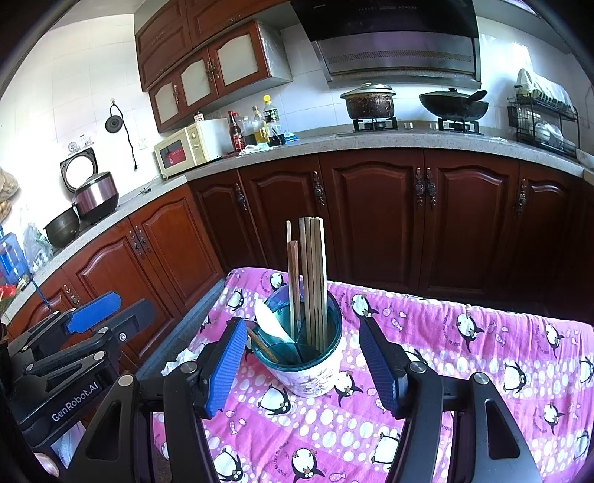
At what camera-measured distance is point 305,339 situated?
1.049ft

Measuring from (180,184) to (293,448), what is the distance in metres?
1.29

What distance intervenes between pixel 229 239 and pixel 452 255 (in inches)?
45.32

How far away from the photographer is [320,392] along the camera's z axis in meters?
0.30

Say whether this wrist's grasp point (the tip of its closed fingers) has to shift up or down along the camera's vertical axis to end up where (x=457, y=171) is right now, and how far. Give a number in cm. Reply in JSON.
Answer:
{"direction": "up", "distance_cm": 36.4}

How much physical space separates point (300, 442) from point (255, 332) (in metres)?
0.17

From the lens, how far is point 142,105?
1131mm

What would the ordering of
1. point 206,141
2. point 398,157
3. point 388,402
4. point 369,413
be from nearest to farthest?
point 388,402, point 369,413, point 398,157, point 206,141

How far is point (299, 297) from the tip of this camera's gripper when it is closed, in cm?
18.9

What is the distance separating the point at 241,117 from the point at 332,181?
2.637 feet

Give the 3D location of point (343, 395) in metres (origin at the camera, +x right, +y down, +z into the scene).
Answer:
(0.067, 0.197, 0.298)

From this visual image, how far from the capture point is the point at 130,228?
0.87 m

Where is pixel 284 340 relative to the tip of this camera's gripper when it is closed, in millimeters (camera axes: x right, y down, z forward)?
(-21, 66, 167)

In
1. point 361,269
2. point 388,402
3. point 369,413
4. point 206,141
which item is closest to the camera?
point 388,402

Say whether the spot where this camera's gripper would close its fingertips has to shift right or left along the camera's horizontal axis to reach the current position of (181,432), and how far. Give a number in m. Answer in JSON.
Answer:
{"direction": "left", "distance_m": 0.032}

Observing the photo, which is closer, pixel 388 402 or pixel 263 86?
pixel 388 402

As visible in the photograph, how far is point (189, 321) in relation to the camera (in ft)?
4.11

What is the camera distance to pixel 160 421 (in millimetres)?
277

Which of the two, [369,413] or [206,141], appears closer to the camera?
[369,413]

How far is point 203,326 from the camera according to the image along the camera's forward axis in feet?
1.68

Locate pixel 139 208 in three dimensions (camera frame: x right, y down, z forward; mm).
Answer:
(-785, -273, 904)

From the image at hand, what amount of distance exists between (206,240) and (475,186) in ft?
4.64

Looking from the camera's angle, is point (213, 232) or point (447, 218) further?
point (213, 232)

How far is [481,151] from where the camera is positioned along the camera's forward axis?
518mm

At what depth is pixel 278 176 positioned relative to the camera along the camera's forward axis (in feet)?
3.05

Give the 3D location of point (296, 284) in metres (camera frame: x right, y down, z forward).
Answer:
(-0.004, 0.027, 0.312)

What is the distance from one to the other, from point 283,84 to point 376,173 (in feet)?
3.14
